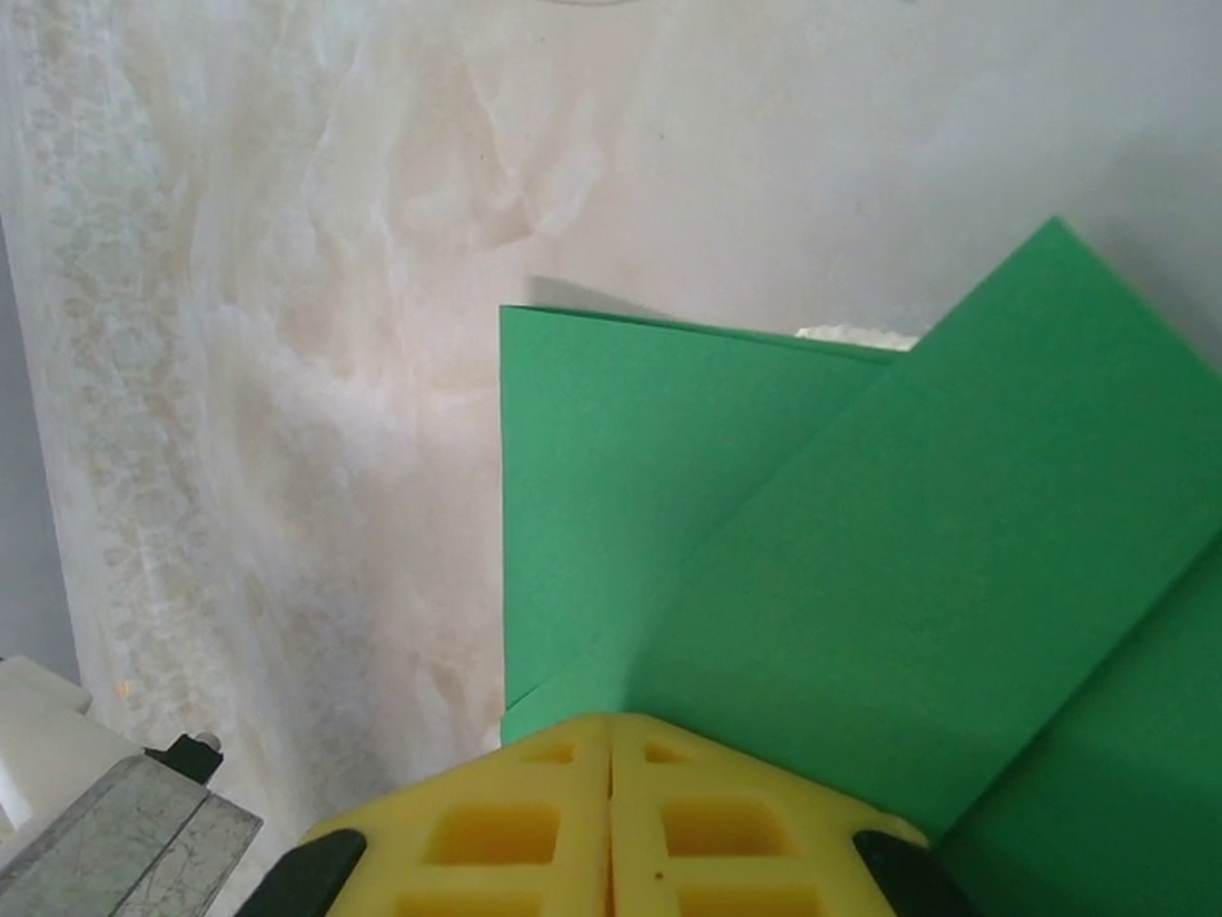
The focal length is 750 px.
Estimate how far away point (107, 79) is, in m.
0.223
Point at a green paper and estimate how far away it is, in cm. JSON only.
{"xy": [913, 593], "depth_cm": 6.2}
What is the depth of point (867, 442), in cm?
6.3
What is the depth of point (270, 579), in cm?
18.6
